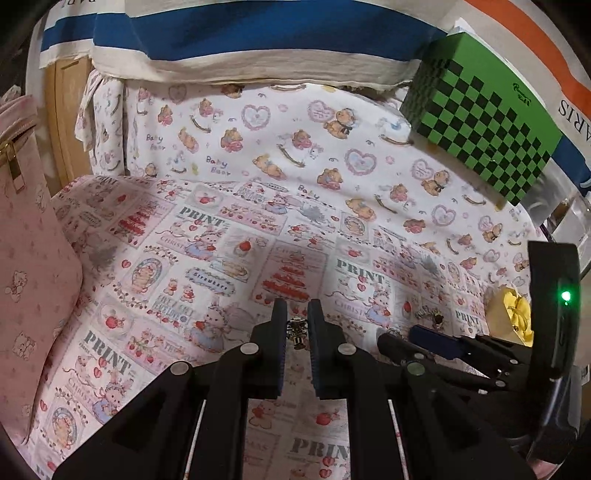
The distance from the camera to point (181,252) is 19cm.
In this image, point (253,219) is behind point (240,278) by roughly 5cm.
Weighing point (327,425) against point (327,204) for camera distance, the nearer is point (327,425).
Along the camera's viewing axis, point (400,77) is 21cm out.
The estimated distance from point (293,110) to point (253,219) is 13cm.
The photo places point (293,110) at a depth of 22cm.
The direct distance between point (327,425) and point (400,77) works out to 37cm.
